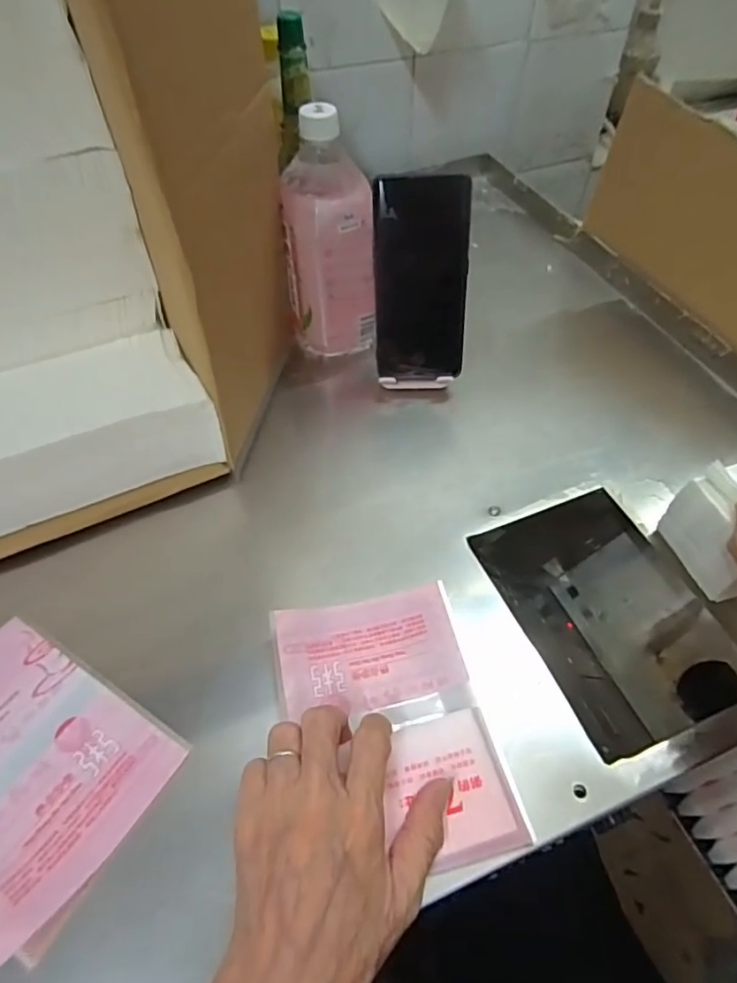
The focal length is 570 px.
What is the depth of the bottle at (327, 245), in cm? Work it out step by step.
Opposite edges: (324, 101), (330, 357)
Actual size across the line of sight ≈ 22.6 cm
Size in pixels = sqrt((330 - 324)^2 + (357 - 101)^2) = 256 px
Distance from the camera = focal length * actual size / size in pixels = 570 * 22.6 / 256 = 50.3 cm
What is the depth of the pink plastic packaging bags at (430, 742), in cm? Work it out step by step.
Opposite edges: (348, 603), (445, 871)
Actual size across the line of sight ≈ 17.3 cm
Size in pixels = sqrt((445 - 348)^2 + (871 - 603)^2) = 285 px
Distance from the camera = focal length * actual size / size in pixels = 570 * 17.3 / 285 = 34.6 cm
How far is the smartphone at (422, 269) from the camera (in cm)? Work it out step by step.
Opposite edges: (421, 174), (421, 390)
Actual size across the line of sight ≈ 18.2 cm
Size in pixels = 390 - 174 = 216 px
Distance from the camera = focal length * actual size / size in pixels = 570 * 18.2 / 216 = 48.0 cm
